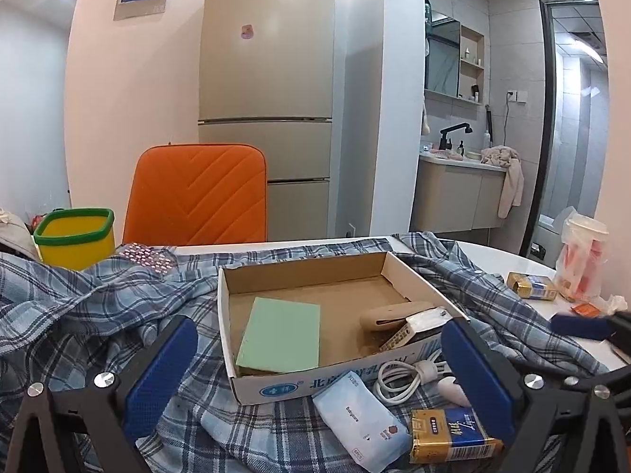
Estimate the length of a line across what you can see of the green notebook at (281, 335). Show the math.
True span ≈ 7.0 cm
Opposite edges: (244, 331), (319, 341)
Span in the image = √((319 - 244)² + (341 - 331)²) = 76 px
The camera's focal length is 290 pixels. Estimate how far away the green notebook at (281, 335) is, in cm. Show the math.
Depth = focal length · true span / span in the image = 290 · 7.0 / 76 = 26.7 cm
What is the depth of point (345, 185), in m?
1.663
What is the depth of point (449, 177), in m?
1.414
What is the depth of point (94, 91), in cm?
111.9
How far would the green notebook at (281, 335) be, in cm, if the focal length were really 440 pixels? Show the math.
Depth = focal length · true span / span in the image = 440 · 7.0 / 76 = 40.5 cm
